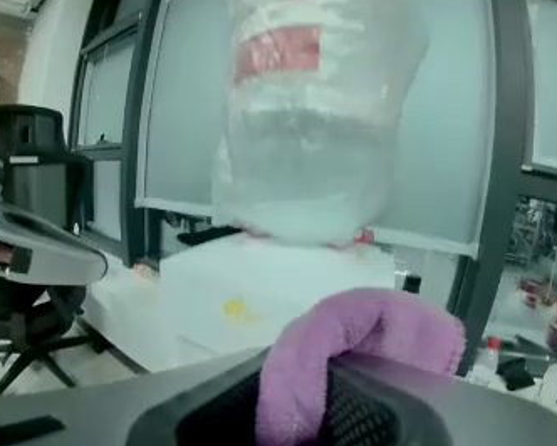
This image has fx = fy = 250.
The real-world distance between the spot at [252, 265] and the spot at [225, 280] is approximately 3.9 cm.
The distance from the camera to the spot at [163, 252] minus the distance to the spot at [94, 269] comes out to 132.4 cm.
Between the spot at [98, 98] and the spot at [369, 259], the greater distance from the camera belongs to the spot at [98, 98].
